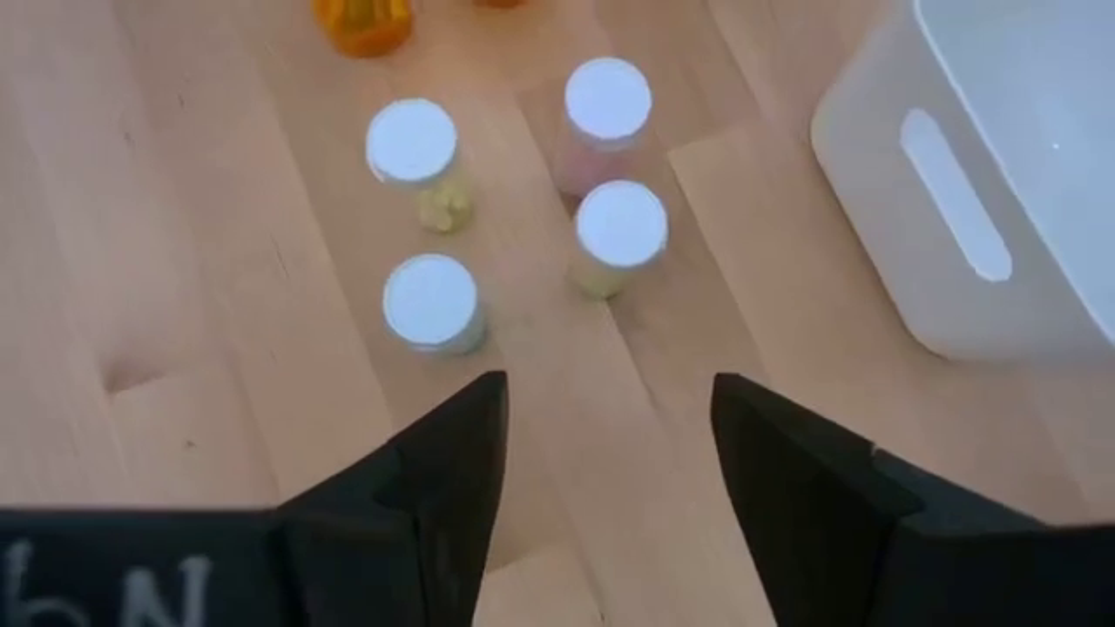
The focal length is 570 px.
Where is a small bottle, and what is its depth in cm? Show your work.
Position in the image: (412, 131)
Edge pixels: (377, 176), (456, 159)
Size in pixels = sqrt((456 - 377)^2 + (176 - 159)^2) = 81 px
Physical size ≈ 2.3 cm
Depth = focal length * physical size / size in pixels = 570 * 2.3 / 81 = 16.2 cm
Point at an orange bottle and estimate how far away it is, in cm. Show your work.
Position in the image: (370, 25)
Edge pixels: (324, 28), (412, 28)
Size in pixels = 412 - 324 = 88 px
Physical size ≈ 3.4 cm
Depth = focal length * physical size / size in pixels = 570 * 3.4 / 88 = 22.0 cm
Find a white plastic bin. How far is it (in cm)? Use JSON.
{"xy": [966, 119], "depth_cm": 15.5}
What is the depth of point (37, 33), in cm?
22.5
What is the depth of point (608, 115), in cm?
16.7
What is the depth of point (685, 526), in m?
0.20
